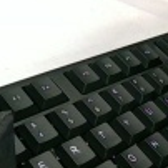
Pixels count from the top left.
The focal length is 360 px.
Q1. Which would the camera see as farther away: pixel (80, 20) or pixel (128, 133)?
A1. Pixel (80, 20).

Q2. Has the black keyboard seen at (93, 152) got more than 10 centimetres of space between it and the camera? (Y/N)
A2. Y.

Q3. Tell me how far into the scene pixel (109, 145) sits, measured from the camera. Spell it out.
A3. Eighteen centimetres.

